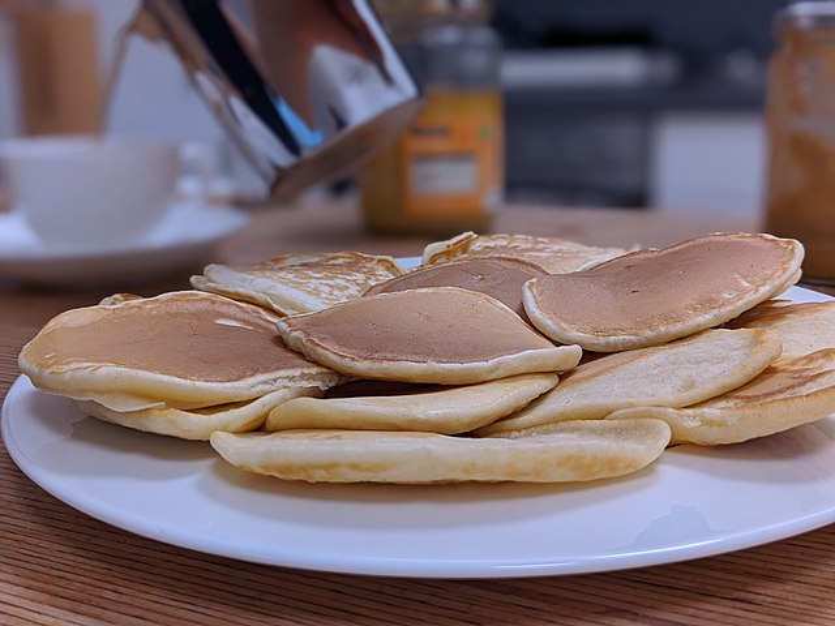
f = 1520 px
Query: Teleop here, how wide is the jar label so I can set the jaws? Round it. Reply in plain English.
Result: Maybe 0.06 m.
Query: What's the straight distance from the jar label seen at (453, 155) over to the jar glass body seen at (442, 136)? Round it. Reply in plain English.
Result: My estimate is 0.01 m.
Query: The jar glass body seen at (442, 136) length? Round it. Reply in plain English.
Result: 0.11 m.
